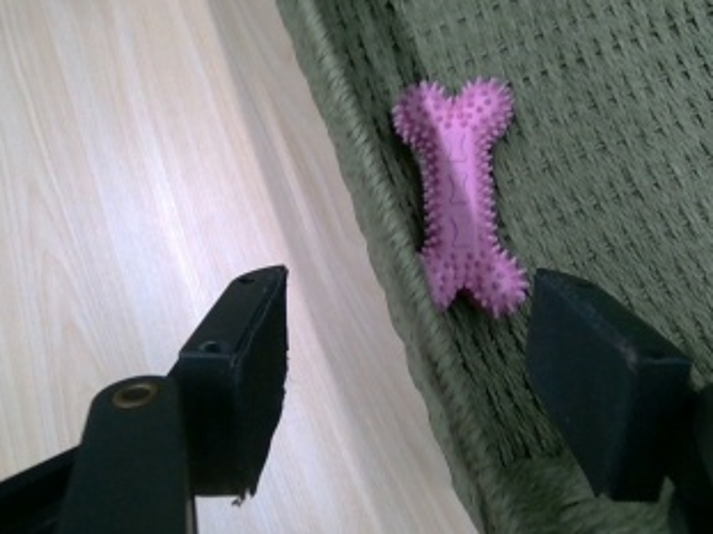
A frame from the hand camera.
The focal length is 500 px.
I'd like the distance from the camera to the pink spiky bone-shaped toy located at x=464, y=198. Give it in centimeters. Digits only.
23.2
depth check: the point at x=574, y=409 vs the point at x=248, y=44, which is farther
point at x=248, y=44
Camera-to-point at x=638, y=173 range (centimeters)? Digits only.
25.6
